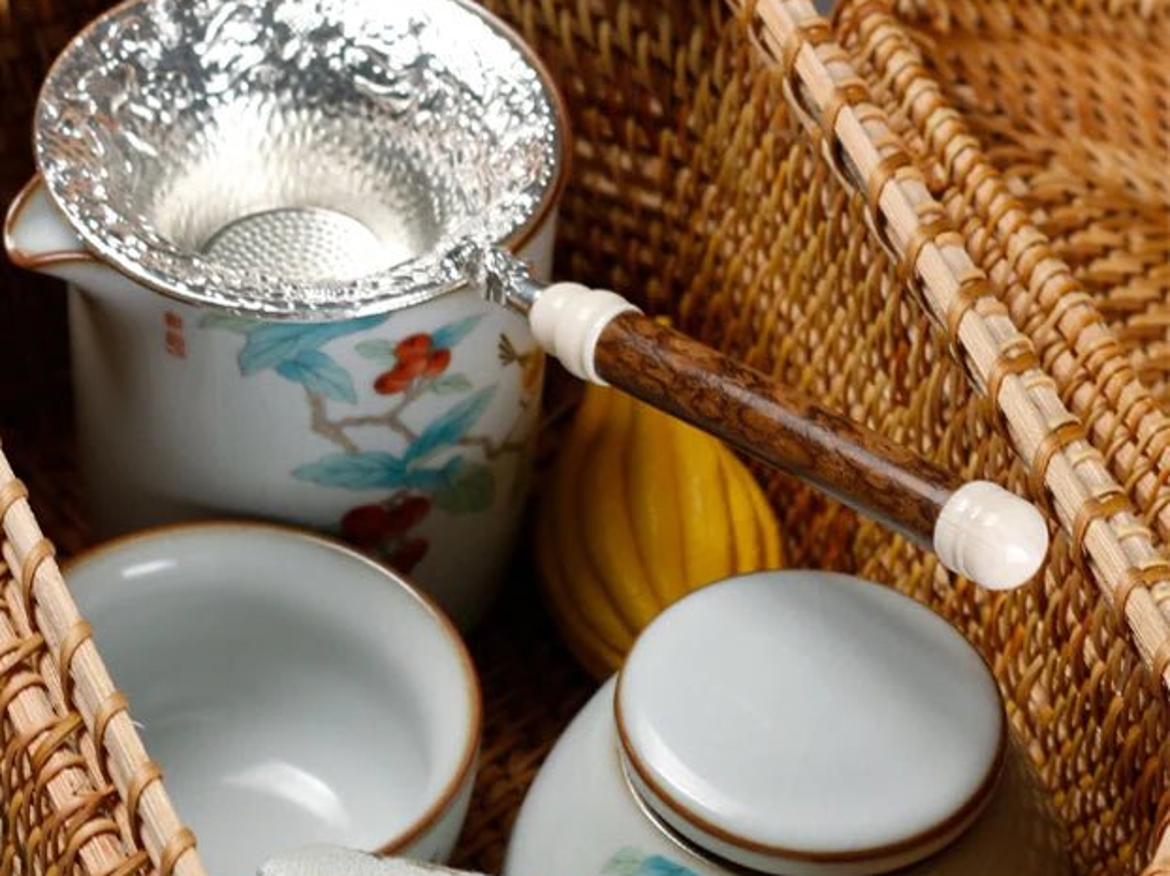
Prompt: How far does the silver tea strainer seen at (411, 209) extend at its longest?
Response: approx. 16.6 cm

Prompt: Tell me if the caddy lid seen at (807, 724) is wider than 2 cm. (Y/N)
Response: Y

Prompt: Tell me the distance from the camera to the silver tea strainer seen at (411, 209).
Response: approx. 62.9 cm

